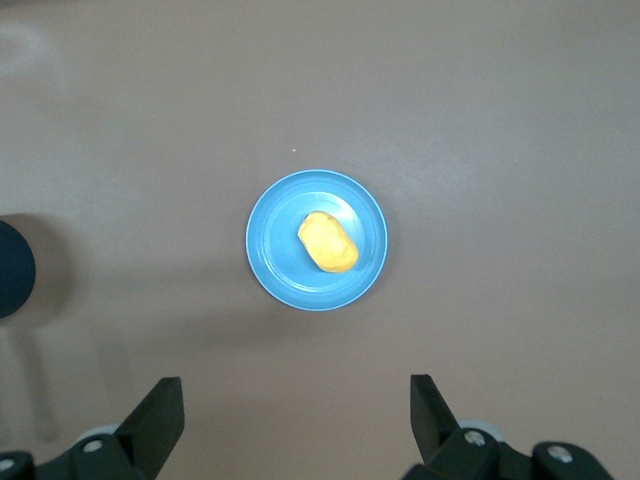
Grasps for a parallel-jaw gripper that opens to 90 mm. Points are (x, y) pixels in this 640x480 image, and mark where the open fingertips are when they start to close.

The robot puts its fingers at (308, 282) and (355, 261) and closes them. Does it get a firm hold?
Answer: No

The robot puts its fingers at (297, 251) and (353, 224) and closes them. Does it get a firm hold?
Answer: Yes

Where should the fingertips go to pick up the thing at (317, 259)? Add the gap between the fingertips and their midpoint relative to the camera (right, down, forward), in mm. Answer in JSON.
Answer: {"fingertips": [[305, 258], [350, 226]], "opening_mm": 76, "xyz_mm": [8, 1, 533]}

